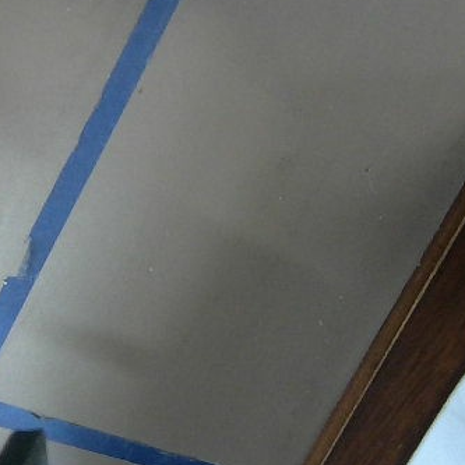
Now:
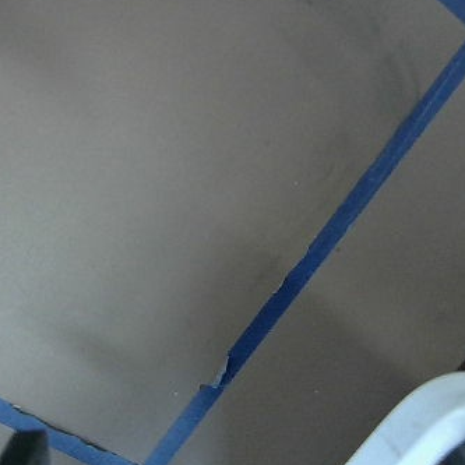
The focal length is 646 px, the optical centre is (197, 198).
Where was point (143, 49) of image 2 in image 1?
out of view
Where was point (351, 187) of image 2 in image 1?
[143, 9]
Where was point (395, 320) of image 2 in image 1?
[231, 172]
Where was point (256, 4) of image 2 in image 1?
out of view
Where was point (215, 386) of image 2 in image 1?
[22, 276]
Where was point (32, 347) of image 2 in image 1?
out of view
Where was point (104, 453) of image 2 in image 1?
out of view
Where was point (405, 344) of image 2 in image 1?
[248, 200]
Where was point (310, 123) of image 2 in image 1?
out of view
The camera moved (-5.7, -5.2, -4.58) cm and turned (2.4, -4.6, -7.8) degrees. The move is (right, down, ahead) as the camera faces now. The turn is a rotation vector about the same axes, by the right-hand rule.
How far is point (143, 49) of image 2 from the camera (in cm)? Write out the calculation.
Match in image 1: out of view, so can't triangulate
Depth by eye ≈ 24.0 cm
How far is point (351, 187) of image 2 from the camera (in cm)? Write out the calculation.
Match in image 1: (143, 9)
Lens distortion: small
With the camera's turn undone = (143, 9) rotated by (-2.4, 4.6, 7.8) degrees = (219, 36)
Shift in y = 36 − 187 = -151 px
Pixels from centre = 36 − 198 = -162 px
Depth = (focal length × move down − pixels from centre × move ahead) ÷ shift = (646 × (-5.2) − (-162) × (-4.58)) ÷ (-151) = (-3359.2 − 741.96) ÷ (-151) = -4101.16 ÷ (-151) = 27.2 cm
